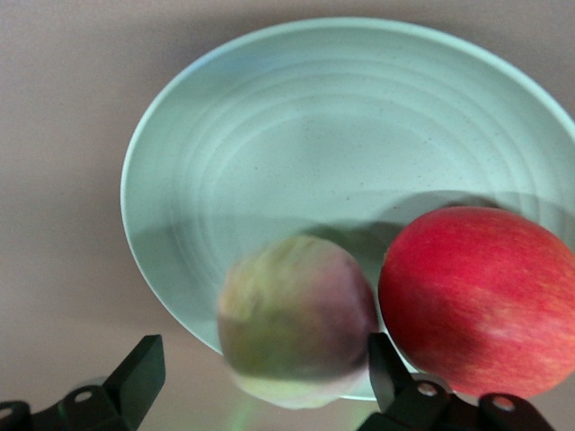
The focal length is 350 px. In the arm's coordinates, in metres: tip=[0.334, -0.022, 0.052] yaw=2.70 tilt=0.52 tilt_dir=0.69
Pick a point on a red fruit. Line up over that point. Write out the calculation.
Red fruit: pixel (478, 280)
Spot straight below the gripper: (266, 343)
Offset right in the picture ≈ 0.076 m
Offset up in the picture ≈ 0.059 m
Picture right, in the arm's axes = (cos(yaw), sin(yaw)) = (cos(2.70), sin(2.70)) = (-0.904, 0.427)
Picture up, in the arm's axes = (-sin(yaw), cos(yaw)) = (-0.427, -0.904)
Move = offset right · picture right + offset up · picture up = 0.076 · (-0.904, 0.427) + 0.059 · (-0.427, -0.904) = (-0.094, -0.021) m
New position = tip + move = (0.334, -0.022) + (-0.094, -0.021) = (0.240, -0.043) m
Distance to move = √((-0.094)² + (-0.021)²) = 0.096 m
Already lined up (within 0.02 m)? 0.096 ≥ 0.02, so no
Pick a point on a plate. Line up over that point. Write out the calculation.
Plate: pixel (334, 129)
Spot straight below the gripper: (266, 343)
Offset right in the picture ≈ 0.019 m
Offset up in the picture ≈ 0.088 m
Picture right, in the arm's axes = (cos(yaw), sin(yaw)) = (cos(2.70), sin(2.70)) = (-0.904, 0.427)
Picture up, in the arm's axes = (-sin(yaw), cos(yaw)) = (-0.427, -0.904)
Move = offset right · picture right + offset up · picture up = 0.019 · (-0.904, 0.427) + 0.088 · (-0.427, -0.904) = (-0.055, -0.071) m
New position = tip + move = (0.334, -0.022) + (-0.055, -0.071) = (0.279, -0.093) m
Distance to move = √((-0.055)² + (-0.071)²) = 0.090 m
Already lined up (within 0.02 m)? 0.090 ≥ 0.02, so no
